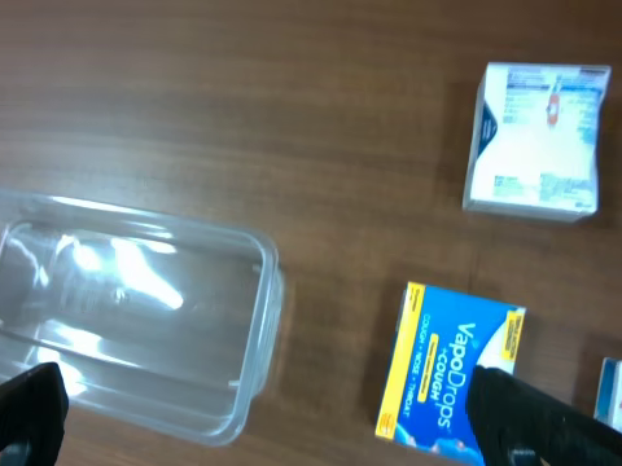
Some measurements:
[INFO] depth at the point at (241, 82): 39.6cm.
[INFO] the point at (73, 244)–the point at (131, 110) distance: 14.4cm.
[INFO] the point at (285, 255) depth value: 35.8cm.
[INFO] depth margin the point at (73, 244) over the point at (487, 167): 7.3cm.
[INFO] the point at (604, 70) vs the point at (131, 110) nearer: The point at (604, 70).
